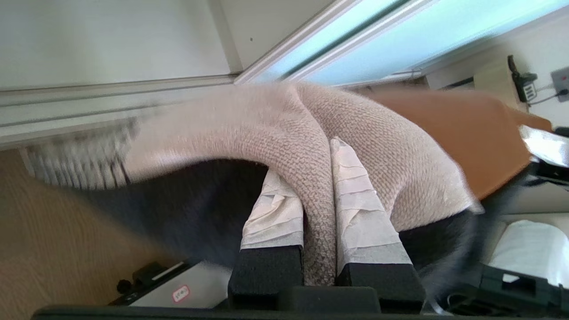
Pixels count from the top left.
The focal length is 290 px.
From the camera's point of view, which is nearer: the point at column 21, row 233 or the point at column 370, row 145?
Answer: The point at column 370, row 145.
For the point at column 39, row 220 and the point at column 499, row 38, which is farther from the camera?
Answer: The point at column 499, row 38.
The point at column 461, row 133 — depth?
Answer: 232 mm.
